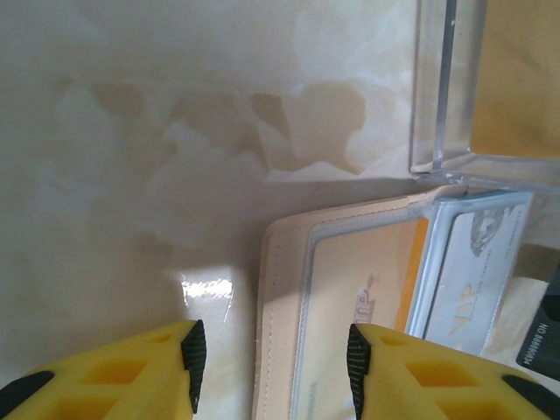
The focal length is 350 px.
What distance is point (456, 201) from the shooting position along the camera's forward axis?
13.4 cm

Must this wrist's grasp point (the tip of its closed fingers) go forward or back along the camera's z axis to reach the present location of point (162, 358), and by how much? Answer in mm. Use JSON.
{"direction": "back", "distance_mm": 25}

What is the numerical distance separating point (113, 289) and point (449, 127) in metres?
0.128

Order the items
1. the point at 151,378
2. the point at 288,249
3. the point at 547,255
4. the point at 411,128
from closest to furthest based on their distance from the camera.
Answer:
1. the point at 151,378
2. the point at 288,249
3. the point at 411,128
4. the point at 547,255

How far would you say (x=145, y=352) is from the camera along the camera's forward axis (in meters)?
0.072

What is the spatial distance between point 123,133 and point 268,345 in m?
0.074

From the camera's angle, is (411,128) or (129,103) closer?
(129,103)

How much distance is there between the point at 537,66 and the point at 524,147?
1.02 inches

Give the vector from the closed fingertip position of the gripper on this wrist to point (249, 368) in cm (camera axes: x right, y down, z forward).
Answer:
(-0.9, 2.0, 2.5)

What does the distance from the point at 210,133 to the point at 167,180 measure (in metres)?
0.016

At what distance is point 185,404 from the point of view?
0.077 metres

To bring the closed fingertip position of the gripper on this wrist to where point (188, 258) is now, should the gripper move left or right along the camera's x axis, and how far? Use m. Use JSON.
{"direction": "left", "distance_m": 0.024}

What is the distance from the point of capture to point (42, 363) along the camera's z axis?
8.3cm

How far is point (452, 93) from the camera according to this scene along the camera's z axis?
0.414 feet

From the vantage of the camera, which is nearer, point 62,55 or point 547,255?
point 62,55

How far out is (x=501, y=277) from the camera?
0.580 feet

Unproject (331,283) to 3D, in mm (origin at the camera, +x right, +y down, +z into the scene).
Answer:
(19, 23, 113)

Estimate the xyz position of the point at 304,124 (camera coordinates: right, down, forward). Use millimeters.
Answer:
(9, -25, 99)

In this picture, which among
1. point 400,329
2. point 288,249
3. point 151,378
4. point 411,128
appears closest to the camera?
point 151,378

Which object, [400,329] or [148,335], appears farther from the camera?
[400,329]

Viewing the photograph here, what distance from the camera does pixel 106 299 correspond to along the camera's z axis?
8.6 cm

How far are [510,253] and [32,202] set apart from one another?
7.82 inches

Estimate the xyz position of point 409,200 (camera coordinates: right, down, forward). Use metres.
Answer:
(0.048, -0.004, 0.123)

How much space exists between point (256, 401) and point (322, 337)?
31 mm

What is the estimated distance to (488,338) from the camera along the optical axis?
194 millimetres

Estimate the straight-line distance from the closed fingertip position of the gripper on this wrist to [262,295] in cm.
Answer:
1.4

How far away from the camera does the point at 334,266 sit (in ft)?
0.366
